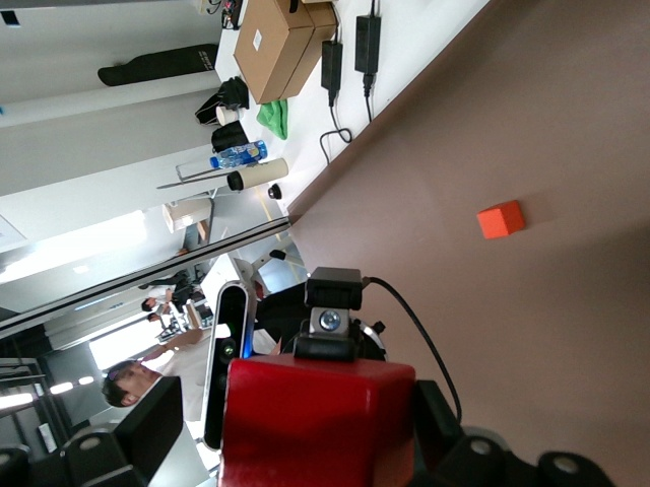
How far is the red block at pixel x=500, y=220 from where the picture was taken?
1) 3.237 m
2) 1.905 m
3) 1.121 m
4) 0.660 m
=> 4
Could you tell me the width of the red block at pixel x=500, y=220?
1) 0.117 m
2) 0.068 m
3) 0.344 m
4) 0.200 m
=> 2
